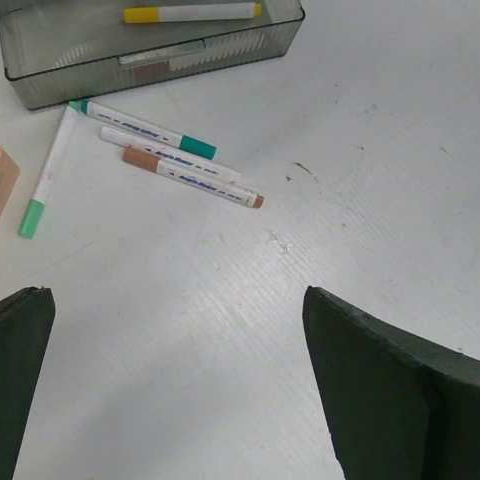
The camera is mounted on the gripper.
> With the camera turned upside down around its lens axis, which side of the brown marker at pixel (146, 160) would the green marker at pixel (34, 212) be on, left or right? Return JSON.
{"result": "right"}
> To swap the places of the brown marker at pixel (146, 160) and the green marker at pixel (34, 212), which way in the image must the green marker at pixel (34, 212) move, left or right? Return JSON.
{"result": "right"}
